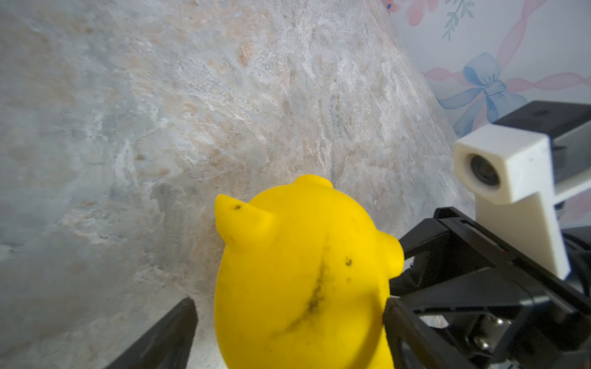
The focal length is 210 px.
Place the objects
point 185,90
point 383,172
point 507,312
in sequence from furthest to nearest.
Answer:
point 383,172, point 185,90, point 507,312

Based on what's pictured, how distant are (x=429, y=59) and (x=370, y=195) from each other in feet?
1.261

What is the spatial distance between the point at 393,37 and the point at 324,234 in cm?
47.4

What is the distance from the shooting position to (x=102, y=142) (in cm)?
13.7

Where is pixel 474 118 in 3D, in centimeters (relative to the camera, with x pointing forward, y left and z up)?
(47.4, -39.7, 13.8)

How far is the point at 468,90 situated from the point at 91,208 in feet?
2.057

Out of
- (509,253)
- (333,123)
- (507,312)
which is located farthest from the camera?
(333,123)

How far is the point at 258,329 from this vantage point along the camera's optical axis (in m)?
0.084

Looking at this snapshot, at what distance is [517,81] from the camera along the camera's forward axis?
406 millimetres

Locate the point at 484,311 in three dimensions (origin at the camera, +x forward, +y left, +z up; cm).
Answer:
(11.1, -10.0, -6.3)

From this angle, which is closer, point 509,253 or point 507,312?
point 507,312

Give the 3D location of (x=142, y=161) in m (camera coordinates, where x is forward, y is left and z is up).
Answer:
(0.147, 0.110, 0.015)

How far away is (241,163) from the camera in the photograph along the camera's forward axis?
0.610ft

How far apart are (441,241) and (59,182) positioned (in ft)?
0.834

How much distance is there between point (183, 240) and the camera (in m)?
0.149

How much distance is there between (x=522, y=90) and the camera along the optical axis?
1.342ft

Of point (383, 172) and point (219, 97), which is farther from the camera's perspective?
point (383, 172)

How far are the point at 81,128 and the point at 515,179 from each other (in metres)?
0.248

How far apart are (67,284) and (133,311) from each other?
0.122ft

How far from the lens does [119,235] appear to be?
0.429 feet

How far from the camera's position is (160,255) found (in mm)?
139

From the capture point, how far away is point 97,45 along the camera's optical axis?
15.0cm

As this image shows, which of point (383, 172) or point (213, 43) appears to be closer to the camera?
point (213, 43)
